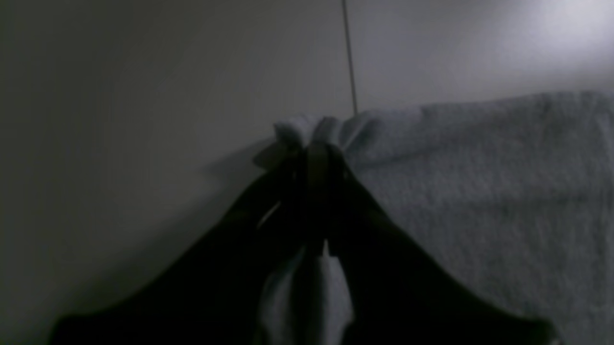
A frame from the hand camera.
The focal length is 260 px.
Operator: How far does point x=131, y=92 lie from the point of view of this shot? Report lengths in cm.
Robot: 10.4 centimeters
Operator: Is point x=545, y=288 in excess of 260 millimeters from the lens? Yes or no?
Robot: no
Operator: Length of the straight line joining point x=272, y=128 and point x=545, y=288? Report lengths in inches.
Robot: 6.6 inches
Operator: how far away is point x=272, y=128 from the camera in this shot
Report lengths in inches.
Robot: 4.5 inches
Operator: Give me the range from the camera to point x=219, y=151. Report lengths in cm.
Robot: 10.9 centimeters
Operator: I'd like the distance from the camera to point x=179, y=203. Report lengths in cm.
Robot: 10.5 centimeters
